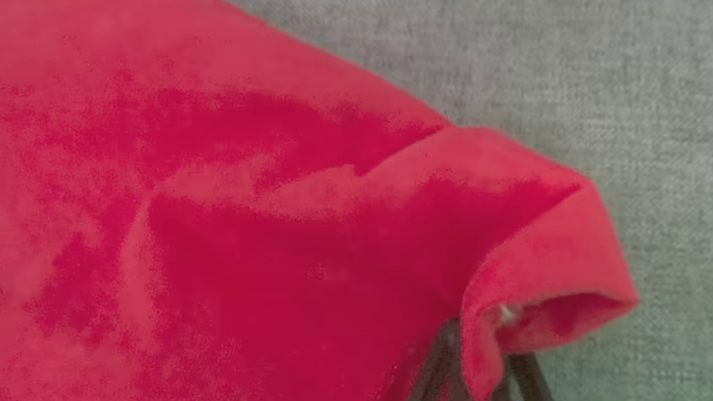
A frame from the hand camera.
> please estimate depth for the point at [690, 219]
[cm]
9.7 cm from the camera.
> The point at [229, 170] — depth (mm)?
I'd estimate 113 mm.
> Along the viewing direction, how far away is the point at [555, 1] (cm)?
Its depth is about 11.6 cm.
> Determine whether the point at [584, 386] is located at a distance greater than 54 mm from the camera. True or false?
True
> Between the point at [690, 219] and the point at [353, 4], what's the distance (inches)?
That's roughly 3.2 in.
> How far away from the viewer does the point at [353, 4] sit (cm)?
Approximately 12.6 cm.
